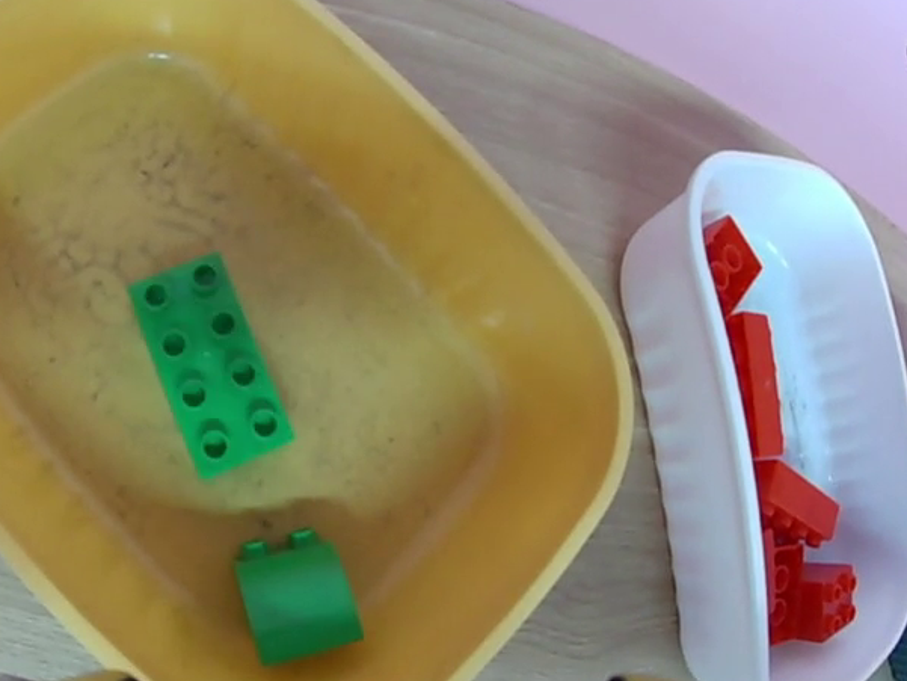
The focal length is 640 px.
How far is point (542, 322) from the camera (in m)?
0.192
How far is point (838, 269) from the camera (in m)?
0.258
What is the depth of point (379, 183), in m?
0.203
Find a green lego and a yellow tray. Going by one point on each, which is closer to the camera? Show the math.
Green lego: at (222, 396), depth: about 18.4 cm
Yellow tray: at (147, 106), depth: about 20.9 cm
Compare the depths: 18.4 < 20.9
Closer: green lego
